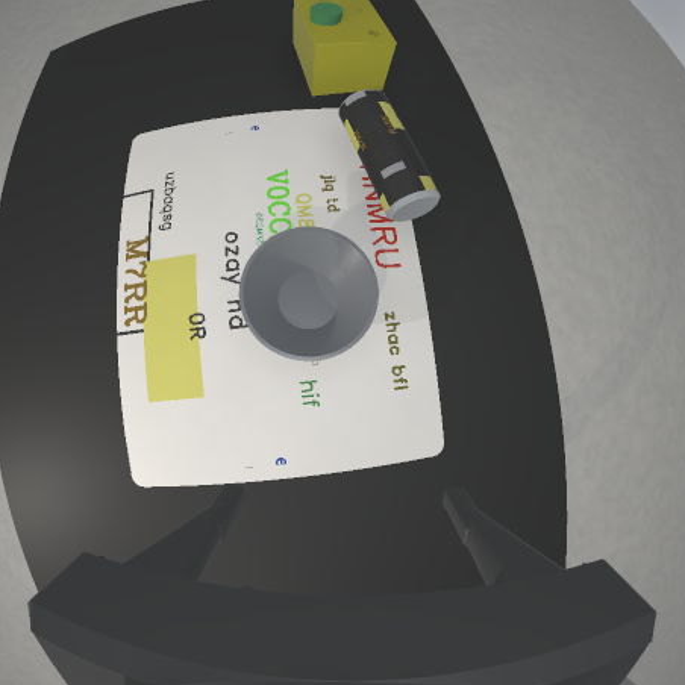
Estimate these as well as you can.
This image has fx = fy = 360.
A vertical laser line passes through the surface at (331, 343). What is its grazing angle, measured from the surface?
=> 42°
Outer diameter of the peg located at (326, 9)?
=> 34 mm
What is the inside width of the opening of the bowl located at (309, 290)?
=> 102 mm
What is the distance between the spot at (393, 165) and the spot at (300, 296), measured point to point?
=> 139 mm
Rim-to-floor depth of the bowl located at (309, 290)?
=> 29 mm
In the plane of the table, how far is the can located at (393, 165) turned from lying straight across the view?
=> 70°
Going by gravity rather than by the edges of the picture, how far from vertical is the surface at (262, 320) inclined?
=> 41°
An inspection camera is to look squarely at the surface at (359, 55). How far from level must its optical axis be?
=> 0°
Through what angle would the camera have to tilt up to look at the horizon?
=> 80°
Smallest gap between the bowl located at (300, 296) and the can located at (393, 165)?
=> 48 mm
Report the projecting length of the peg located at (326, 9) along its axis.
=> 13 mm
